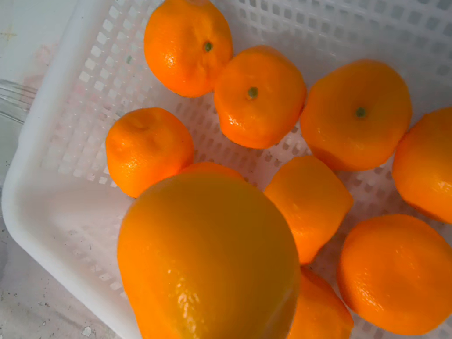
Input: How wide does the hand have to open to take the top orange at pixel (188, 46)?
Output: 69mm
